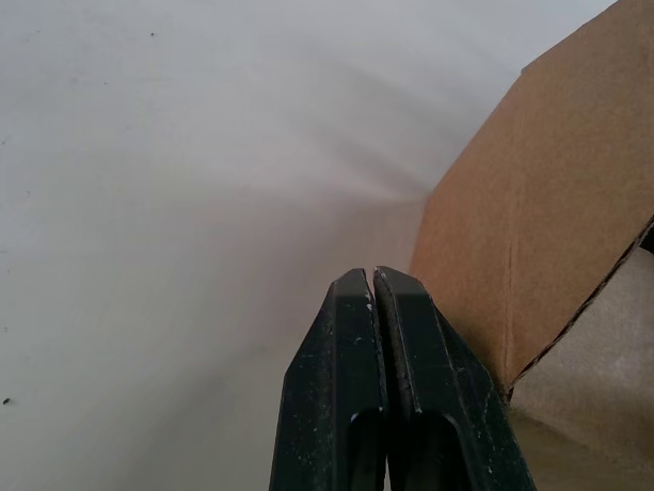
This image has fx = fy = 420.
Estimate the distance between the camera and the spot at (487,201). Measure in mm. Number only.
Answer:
97
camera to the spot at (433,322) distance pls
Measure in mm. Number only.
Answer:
69
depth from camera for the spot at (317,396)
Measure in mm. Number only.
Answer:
61
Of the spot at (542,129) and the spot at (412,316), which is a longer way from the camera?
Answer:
spot at (542,129)
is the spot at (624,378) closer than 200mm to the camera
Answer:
Yes.
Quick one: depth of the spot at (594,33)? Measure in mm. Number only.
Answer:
91
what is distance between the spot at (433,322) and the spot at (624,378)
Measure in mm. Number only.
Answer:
50
